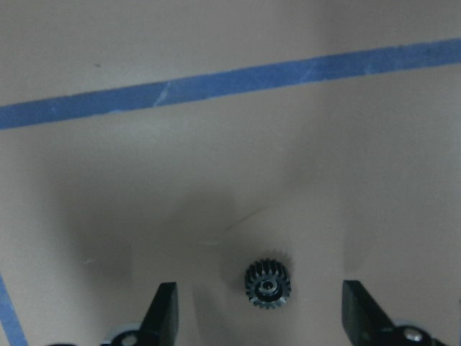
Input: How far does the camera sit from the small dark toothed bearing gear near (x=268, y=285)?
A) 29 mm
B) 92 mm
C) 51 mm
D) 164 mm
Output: D) 164 mm
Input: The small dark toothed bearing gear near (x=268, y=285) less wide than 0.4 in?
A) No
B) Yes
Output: A) No
